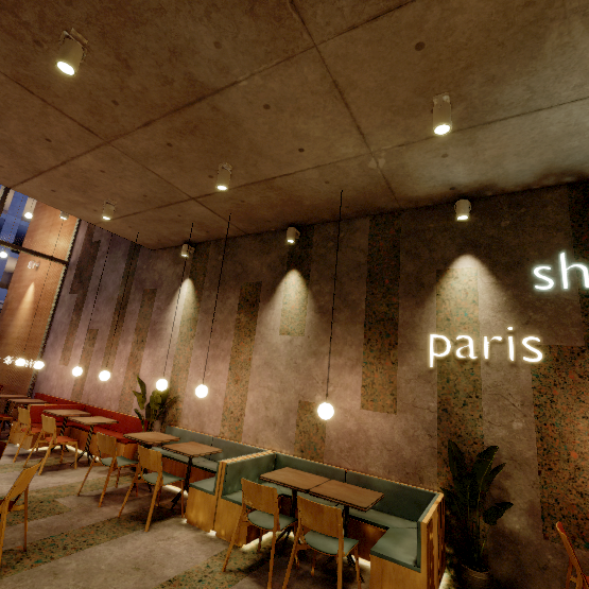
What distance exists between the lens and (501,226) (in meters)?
4.55

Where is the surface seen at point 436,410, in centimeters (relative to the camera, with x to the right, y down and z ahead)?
(179, 146, 438)

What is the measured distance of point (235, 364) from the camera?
614 cm

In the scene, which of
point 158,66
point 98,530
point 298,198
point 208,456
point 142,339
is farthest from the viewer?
point 142,339

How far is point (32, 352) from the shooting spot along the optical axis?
10.0 metres

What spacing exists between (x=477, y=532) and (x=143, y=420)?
5508 mm

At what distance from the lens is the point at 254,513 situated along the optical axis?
3726 millimetres

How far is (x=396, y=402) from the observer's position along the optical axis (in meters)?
4.64

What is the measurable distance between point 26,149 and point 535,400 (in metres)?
7.26

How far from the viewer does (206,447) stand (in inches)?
204

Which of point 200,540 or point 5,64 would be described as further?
point 200,540

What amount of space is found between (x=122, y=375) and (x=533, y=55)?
8481 mm

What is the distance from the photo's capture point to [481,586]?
3.43 meters

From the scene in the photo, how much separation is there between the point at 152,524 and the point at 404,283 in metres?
4.57

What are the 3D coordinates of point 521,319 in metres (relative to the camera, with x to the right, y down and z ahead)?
(2.73, 0.30, 4.18)

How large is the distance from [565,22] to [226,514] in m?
5.62

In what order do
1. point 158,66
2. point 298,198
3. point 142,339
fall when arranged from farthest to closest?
point 142,339 → point 298,198 → point 158,66

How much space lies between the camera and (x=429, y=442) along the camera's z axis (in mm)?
4329

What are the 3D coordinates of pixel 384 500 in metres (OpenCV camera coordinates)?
(1.12, 2.57, 4.32)

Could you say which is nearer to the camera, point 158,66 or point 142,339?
point 158,66

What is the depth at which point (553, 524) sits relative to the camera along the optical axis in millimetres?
3600

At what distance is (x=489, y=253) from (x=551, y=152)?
1.29 m

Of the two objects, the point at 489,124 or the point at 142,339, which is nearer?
the point at 489,124
